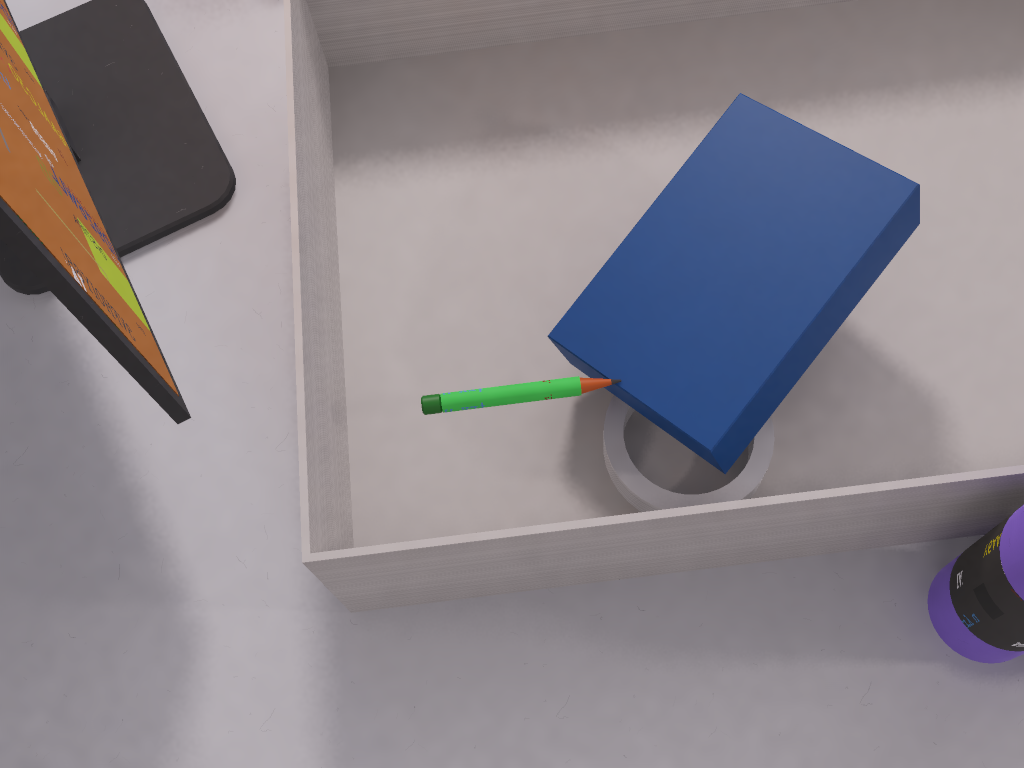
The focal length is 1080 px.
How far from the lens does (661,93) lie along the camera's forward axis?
757 millimetres

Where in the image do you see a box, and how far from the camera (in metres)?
(738, 277), 0.589 metres

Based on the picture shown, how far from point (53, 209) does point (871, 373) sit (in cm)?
46.9

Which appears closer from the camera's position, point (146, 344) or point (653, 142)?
point (146, 344)

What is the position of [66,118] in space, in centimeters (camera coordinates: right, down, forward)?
(-31.8, -19.0, 77.1)

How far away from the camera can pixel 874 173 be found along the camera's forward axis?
582 millimetres

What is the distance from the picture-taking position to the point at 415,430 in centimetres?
66.7

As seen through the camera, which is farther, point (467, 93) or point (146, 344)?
point (467, 93)

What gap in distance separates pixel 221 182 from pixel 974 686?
56.6cm

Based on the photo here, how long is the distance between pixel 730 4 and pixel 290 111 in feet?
1.107

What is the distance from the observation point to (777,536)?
57.4 cm

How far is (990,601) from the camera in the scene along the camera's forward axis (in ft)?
1.722

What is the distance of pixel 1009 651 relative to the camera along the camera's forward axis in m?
0.561

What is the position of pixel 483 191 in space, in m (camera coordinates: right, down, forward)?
(-0.019, -0.131, 0.733)

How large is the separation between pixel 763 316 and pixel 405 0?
0.341 m

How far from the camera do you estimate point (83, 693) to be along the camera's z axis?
24.35 inches

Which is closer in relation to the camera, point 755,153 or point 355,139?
point 755,153

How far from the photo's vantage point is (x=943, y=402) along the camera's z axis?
0.654 metres
